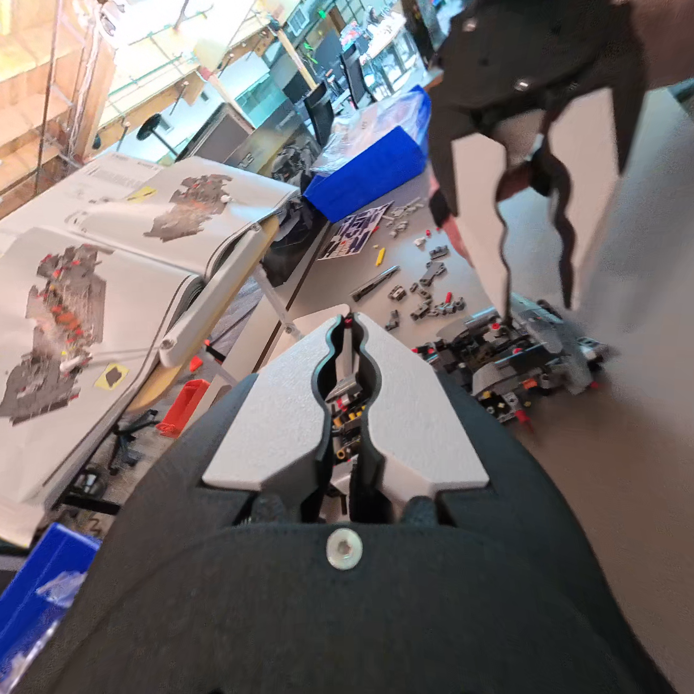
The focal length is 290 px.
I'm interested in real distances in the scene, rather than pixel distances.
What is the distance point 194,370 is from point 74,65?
187.36 inches

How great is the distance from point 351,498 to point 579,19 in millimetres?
315

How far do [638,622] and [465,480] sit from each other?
0.168m

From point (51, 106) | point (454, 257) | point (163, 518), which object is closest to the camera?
point (163, 518)

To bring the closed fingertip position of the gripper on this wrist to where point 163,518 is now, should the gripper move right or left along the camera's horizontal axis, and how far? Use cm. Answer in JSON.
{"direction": "left", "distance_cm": 3.6}

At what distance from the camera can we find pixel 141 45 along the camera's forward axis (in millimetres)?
4443

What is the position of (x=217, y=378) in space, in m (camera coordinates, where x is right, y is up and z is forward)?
(-0.286, -0.070, 0.643)

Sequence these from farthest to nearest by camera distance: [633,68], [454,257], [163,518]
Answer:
[454,257], [633,68], [163,518]

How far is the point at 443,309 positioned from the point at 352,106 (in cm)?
400.9

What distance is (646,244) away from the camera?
238mm

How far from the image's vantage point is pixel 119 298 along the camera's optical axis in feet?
0.971

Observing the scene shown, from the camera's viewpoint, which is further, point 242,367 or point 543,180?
point 242,367

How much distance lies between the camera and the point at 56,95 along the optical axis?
14.179ft

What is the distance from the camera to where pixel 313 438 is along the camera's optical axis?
0.073 metres

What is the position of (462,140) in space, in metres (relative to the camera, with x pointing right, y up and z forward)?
(0.064, 0.114, 0.160)

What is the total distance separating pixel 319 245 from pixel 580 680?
0.773m

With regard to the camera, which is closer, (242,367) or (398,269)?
(398,269)

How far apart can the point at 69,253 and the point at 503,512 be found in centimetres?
43.0

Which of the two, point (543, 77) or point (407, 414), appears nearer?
point (407, 414)

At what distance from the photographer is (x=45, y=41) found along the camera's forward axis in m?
3.503

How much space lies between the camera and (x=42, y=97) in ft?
13.880

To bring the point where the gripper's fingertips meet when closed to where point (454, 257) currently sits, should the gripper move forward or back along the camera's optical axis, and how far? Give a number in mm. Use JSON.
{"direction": "forward", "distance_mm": 228}

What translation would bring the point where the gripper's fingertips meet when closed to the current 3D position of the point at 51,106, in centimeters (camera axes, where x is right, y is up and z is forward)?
(-439.2, 355.4, 417.6)

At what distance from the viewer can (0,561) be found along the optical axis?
0.433 m

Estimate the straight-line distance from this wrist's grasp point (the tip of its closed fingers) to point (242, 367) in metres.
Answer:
0.494

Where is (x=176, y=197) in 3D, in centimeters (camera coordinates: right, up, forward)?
(-24.3, 21.3, 41.4)

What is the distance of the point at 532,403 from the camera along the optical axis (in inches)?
8.74
